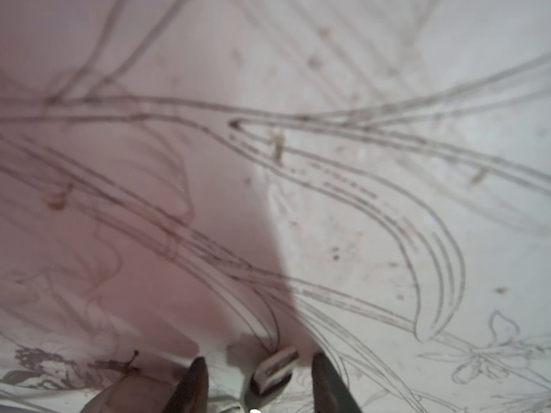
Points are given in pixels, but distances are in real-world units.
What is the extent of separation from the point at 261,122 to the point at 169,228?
0.029 meters

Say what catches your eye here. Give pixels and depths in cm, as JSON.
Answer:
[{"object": "USB plug", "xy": [273, 369], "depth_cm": 9.4}]

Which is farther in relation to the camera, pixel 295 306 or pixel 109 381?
pixel 109 381

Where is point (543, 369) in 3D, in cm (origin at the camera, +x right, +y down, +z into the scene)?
(8.3, 4.7, 9.5)

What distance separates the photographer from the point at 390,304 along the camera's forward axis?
74 millimetres

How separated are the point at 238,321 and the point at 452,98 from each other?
6.9 centimetres

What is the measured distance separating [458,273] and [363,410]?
0.096 m

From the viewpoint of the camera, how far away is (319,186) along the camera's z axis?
5.0 cm

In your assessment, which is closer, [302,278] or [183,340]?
[302,278]

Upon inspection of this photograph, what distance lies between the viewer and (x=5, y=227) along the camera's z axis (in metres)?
0.059

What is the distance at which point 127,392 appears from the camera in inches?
3.74

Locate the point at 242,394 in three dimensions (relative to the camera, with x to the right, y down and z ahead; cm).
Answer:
(-1.4, 7.4, 12.2)

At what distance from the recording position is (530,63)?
3.7cm

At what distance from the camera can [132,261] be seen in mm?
65

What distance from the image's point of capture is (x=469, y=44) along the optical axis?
0.118 feet

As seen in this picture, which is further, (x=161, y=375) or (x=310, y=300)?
(x=161, y=375)

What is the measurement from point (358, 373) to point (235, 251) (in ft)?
0.234

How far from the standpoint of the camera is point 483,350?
0.088 metres
